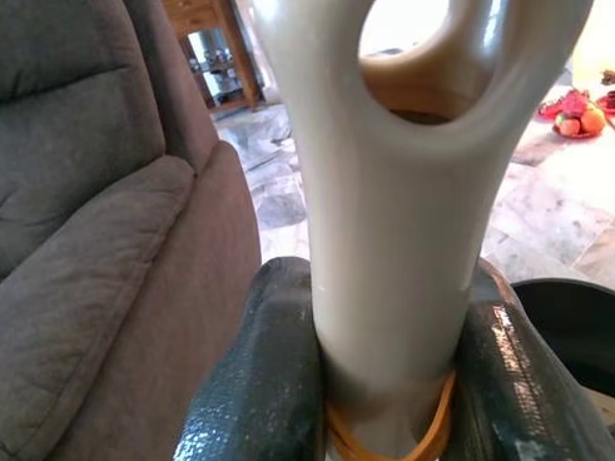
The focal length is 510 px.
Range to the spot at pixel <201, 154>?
43.5 inches.
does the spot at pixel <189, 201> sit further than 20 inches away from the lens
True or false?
True.
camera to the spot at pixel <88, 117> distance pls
37.0 inches.
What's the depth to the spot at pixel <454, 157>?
2.4 inches.
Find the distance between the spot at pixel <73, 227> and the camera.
33.5 inches.
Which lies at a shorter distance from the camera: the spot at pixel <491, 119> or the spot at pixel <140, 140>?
The spot at pixel <491, 119>.
